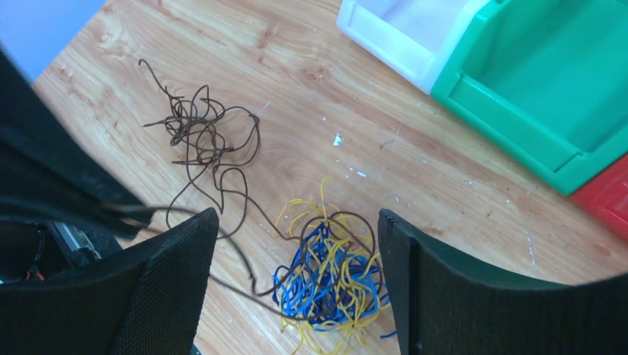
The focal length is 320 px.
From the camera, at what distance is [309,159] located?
0.306 meters

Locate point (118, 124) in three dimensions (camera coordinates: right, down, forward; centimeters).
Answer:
(-24.7, -6.6, 40.5)

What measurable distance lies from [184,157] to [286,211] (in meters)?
0.143

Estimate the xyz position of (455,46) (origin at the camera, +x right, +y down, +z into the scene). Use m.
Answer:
(0.105, -0.095, 0.231)

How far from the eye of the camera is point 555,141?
0.673 ft

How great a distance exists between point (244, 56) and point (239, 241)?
0.217m

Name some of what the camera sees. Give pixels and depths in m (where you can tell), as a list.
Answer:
- green bin (533,82): 0.263 m
- white bin (399,29)

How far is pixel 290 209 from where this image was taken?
0.295 meters

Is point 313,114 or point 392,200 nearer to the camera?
point 392,200

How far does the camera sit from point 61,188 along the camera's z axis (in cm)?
9.2

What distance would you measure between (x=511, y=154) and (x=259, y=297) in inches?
9.10

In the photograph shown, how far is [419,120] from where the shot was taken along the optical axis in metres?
0.285

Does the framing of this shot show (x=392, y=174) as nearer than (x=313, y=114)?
Yes

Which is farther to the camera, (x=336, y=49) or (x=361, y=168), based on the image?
(x=336, y=49)

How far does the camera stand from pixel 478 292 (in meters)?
0.060

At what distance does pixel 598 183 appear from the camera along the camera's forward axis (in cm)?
19.3

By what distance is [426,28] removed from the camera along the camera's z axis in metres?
0.312

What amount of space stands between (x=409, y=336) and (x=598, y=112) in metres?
0.255
